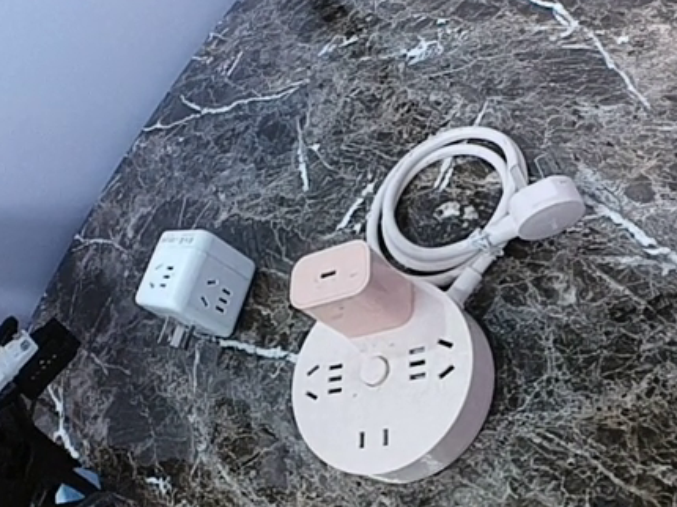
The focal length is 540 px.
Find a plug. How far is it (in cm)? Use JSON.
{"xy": [196, 284], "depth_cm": 33.8}
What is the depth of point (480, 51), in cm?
36.1
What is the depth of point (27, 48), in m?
0.56
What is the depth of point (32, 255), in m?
0.63
